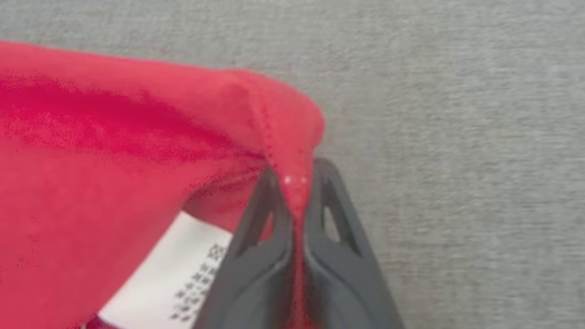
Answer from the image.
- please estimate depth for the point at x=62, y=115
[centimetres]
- 15.1 centimetres
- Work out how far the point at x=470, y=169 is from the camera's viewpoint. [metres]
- 0.143 metres
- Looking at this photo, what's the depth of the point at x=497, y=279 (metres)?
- 0.129 metres
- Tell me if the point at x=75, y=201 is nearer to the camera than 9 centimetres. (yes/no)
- no
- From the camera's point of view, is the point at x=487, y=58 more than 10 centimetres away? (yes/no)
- yes
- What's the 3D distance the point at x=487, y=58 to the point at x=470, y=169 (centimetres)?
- 4.0 centimetres
